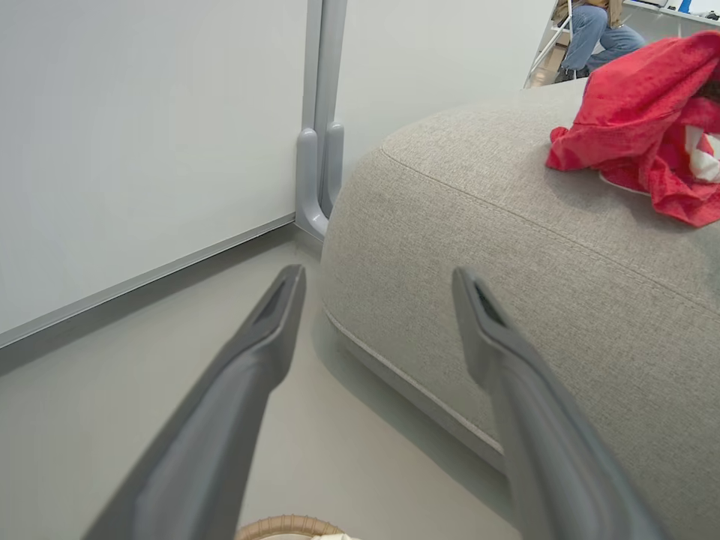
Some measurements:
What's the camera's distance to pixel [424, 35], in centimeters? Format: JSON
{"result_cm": 70.2}
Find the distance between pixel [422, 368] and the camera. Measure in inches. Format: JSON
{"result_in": 15.0}
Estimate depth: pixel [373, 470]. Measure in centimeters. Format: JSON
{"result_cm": 43.7}
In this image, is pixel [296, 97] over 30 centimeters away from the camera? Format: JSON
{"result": true}
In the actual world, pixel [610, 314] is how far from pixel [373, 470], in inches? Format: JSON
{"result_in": 12.5}
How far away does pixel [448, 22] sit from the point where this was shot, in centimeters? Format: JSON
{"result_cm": 73.5}
